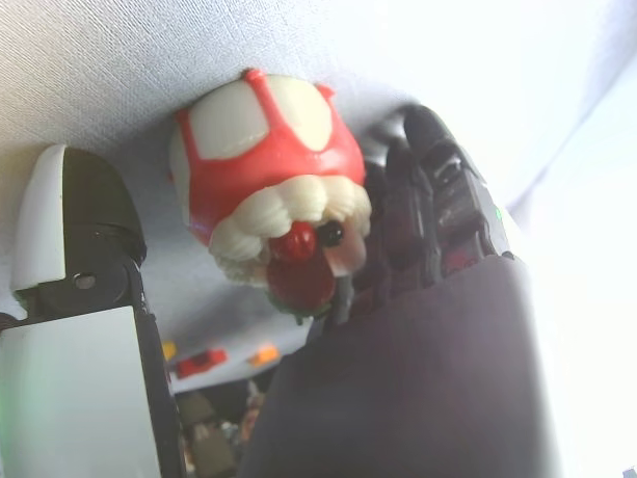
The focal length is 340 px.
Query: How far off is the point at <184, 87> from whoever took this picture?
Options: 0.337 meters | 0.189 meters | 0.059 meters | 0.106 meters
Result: 0.106 meters
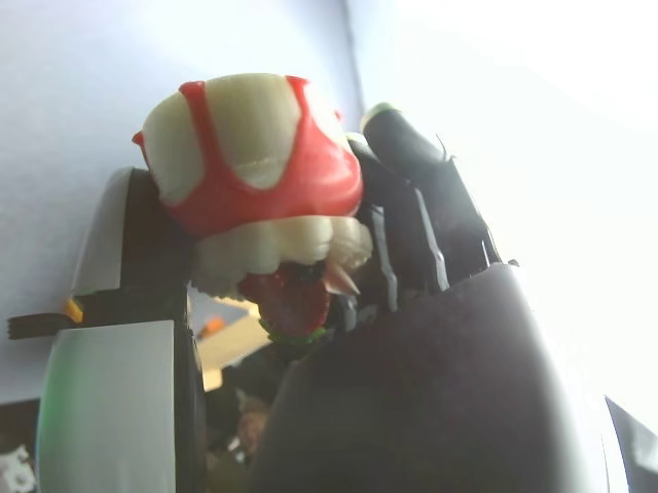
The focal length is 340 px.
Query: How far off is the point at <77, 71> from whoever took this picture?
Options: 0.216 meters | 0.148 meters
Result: 0.216 meters
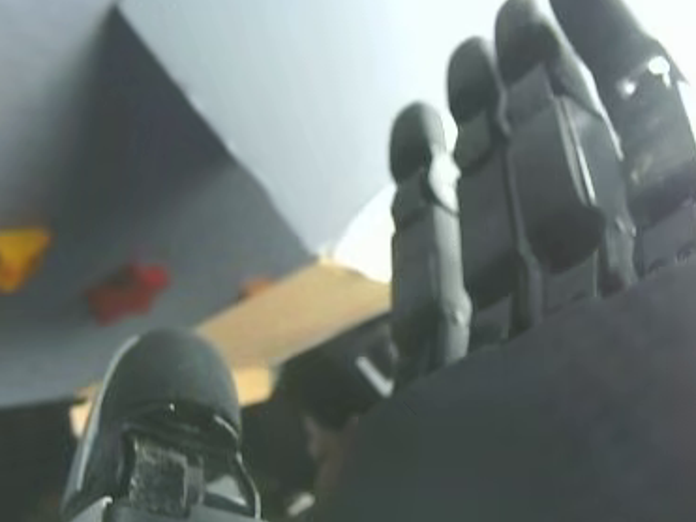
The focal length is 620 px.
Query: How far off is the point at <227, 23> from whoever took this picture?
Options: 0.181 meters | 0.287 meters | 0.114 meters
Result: 0.287 meters
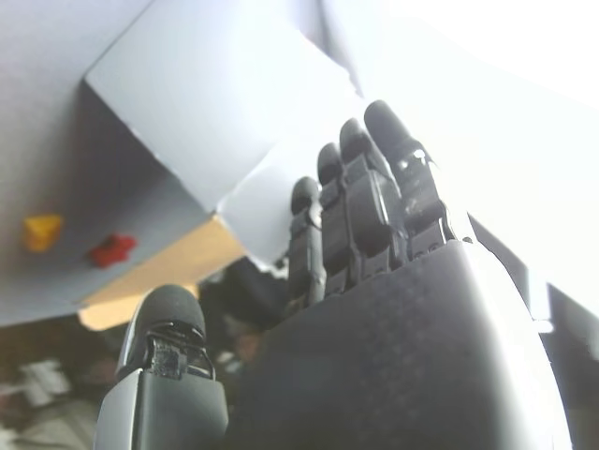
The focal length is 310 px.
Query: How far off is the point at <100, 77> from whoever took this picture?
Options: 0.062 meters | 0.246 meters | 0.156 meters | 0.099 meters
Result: 0.246 meters
